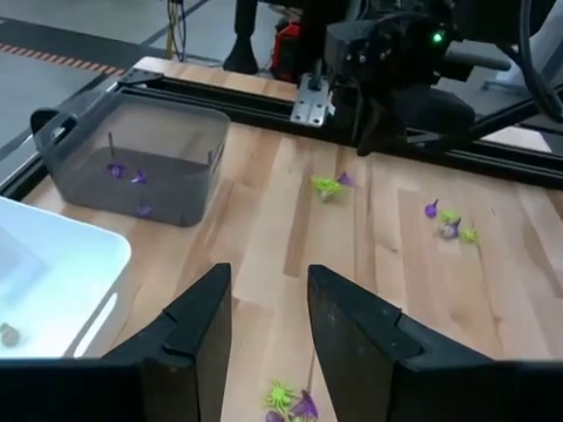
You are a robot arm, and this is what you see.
Operator: If you swept your gaze across the photo from one side edge to the other, which edge, left or right, should you start from to reach the white bin located at [34, 253] as early as possible?
Robot: left
Operator: If one sentence says the smooth dark grey bin located at [165, 140] is not left of centre and another says the smooth dark grey bin located at [165, 140] is not right of centre, which sentence is wrong, the second or the first?
Robot: the first
Operator: If the white bin located at [34, 253] gets towed away from the middle of the image, which side goes first, right or left?
Robot: left
